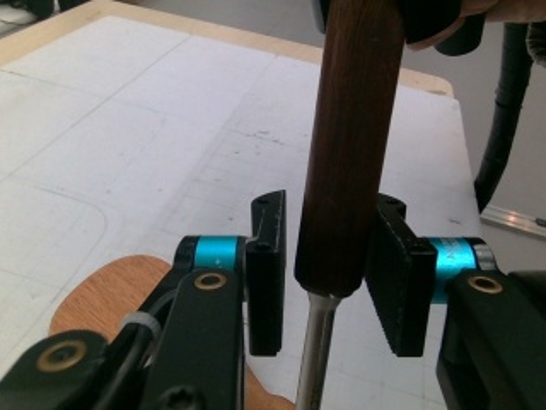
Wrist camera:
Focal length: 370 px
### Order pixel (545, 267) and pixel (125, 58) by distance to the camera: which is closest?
pixel (125, 58)

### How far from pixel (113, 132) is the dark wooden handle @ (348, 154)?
around 12.4in

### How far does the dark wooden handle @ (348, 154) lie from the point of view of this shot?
around 3.2in

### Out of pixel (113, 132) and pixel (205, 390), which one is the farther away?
pixel (113, 132)

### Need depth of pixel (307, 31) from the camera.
around 90.6in

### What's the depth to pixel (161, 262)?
around 9.5in

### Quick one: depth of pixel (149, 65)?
around 17.5in

